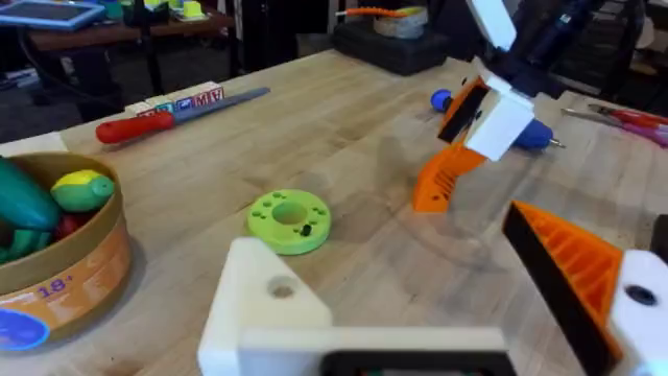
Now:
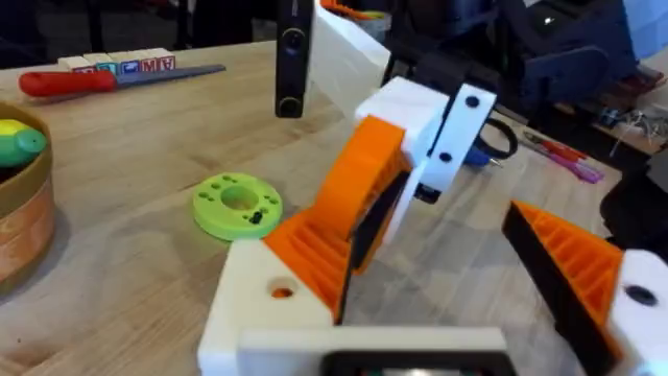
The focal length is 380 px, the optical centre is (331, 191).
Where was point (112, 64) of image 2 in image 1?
[169, 104]
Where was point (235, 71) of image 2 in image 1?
[279, 91]
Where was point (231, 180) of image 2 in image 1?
[281, 196]
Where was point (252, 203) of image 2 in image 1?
[301, 216]
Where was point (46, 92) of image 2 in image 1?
[117, 138]
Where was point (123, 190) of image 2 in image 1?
[187, 217]
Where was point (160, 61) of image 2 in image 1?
[210, 94]
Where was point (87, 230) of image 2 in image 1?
[159, 257]
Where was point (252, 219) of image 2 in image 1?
[302, 232]
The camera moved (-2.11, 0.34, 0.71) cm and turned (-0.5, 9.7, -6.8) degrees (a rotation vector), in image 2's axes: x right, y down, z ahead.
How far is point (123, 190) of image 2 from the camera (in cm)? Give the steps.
Same point in image 1: (187, 217)
Lens distortion: small
Corrected for the turn = (187, 217) rotated by (0.5, -9.7, 6.8) degrees = (106, 193)
Parallax in x = 106 - 123 = -17 px
Pixels from centre = 106 - 331 = -225 px
Depth = (focal length × move right - pixels from centre × move ahead) / parallax = (380 × (-2.11) - (-225) × 0.71) / (-17) = (-801.8 - (-159.75)) / (-17) = -642.05 / (-17) = 37.8 cm
